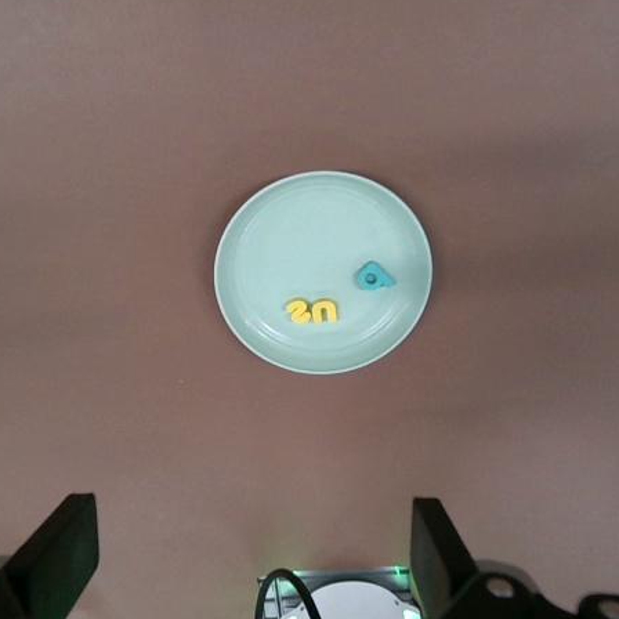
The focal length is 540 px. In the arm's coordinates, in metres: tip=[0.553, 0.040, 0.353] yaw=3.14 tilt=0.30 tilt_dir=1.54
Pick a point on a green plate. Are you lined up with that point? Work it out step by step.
Green plate: pixel (299, 242)
Spot straight below the gripper: (281, 223)
Gap right in the picture ≈ 0.016 m
Gap up in the picture ≈ -0.018 m
Picture right, in the arm's axes = (cos(yaw), sin(yaw)) = (cos(3.14), sin(3.14)) = (-1.000, 0.002)
Picture up, in the arm's axes = (-sin(yaw), cos(yaw)) = (-0.002, -1.000)
Move = gap right * picture right + gap up * picture up = 0.016 * (-1.000, 0.002) + (-0.018) * (-0.002, -1.000) = (-0.016, 0.018) m
Goal = tip + move = (0.553, 0.040) + (-0.016, 0.018) = (0.537, 0.058) m
Length of the move = sqrt((-0.016)^2 + 0.018^2) = 0.024 m
Lined up (within 0.02 m)? 0.024 >= 0.02, so no
